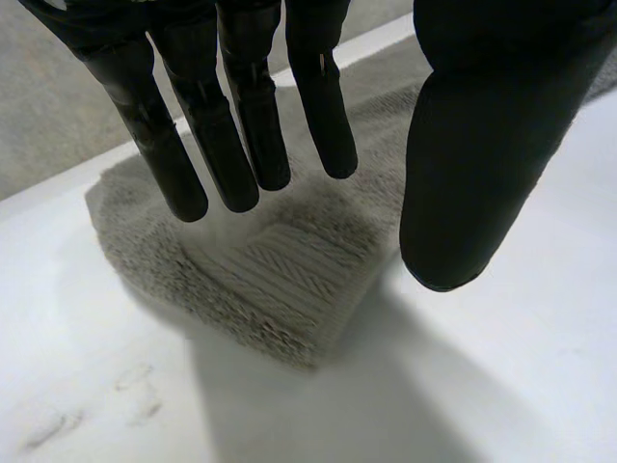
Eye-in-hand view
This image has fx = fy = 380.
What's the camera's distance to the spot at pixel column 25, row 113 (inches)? 22.6 in
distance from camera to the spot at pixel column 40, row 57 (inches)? 21.8 in
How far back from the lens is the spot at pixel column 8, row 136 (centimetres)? 57.6 cm
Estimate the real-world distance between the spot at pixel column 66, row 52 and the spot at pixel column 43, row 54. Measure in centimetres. 2.9 cm
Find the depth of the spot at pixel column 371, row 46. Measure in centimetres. 62.5 cm
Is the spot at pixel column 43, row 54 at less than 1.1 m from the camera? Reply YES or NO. YES
